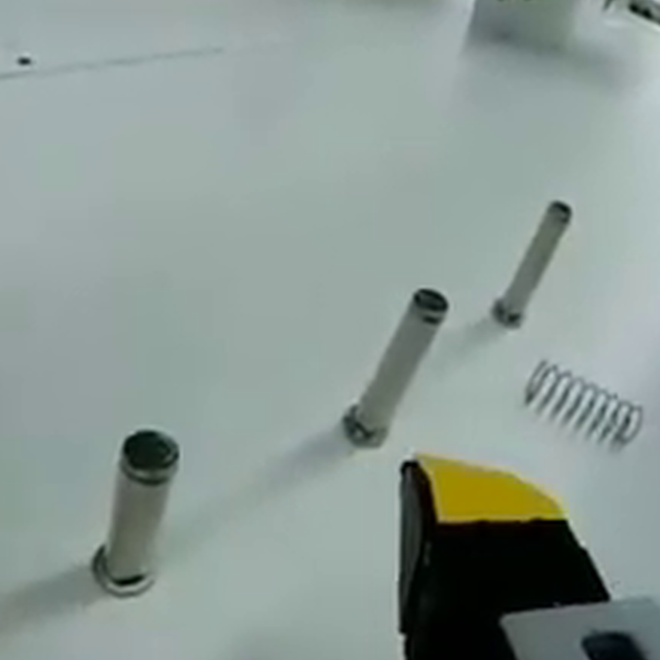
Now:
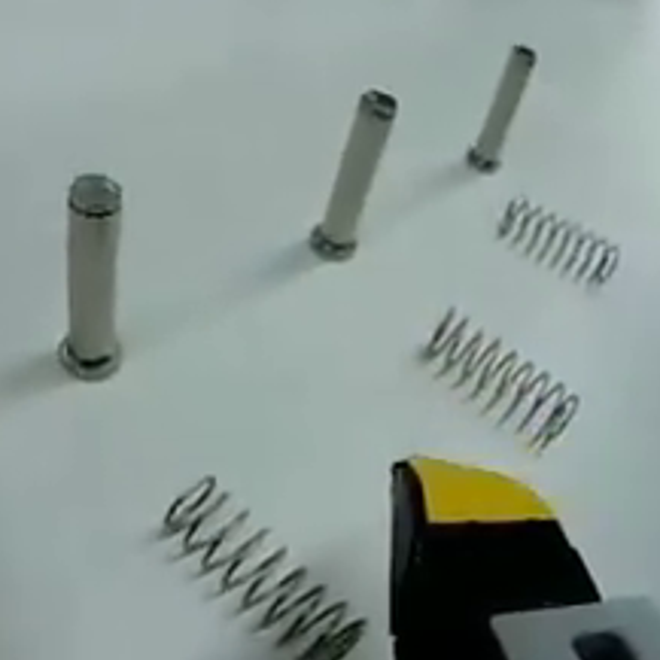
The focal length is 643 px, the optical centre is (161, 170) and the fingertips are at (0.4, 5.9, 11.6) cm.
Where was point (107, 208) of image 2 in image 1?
[162, 475]
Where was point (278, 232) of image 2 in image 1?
[308, 411]
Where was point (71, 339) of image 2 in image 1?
[107, 557]
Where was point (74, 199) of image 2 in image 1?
[127, 463]
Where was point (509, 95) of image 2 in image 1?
[540, 253]
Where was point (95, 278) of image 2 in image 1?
[142, 522]
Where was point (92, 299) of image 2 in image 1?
[135, 535]
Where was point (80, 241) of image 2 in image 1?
[130, 496]
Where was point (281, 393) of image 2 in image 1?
[319, 601]
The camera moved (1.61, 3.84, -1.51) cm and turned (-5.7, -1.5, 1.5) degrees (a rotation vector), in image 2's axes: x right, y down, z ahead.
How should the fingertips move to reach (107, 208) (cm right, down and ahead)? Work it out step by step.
Same point in image 1: (162, 475)
Lens distortion: too large to triangulate
Depth by eye ≈ 13.4 cm
Right of the camera = (x − centre x) × depth ÷ focal length = (107 − 161) × 13.4 ÷ 643 = -1.1 cm
Down from the camera = (y − centre y) × depth ÷ focal length = (208 − 170) × 13.4 ÷ 643 = 0.8 cm
From the fingertips = (right, down, depth) − fingertips = (-1.1, 0.8, 13.4) − (0.4, 5.9, 11.6) = (-1.5, -5.1, 1.8) cm
If I closed now, would that point be between the fingertips? no
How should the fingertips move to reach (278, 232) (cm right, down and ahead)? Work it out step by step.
Same point in image 1: (308, 411)
Lens distortion: too large to triangulate
Depth by eye ≈ 22.1 cm
Right of the camera = (x − centre x) × depth ÷ focal length = (278 − 161) × 22.1 ÷ 643 = 4.0 cm
Down from the camera = (y − centre y) × depth ÷ focal length = (232 − 170) × 22.1 ÷ 643 = 2.1 cm
From the fingertips = (right, down, depth) − fingertips = (4.0, 2.1, 22.1) − (0.4, 5.9, 11.6) = (3.6, -3.8, 10.5) cm
If I closed now, would that point be between the fingertips? no
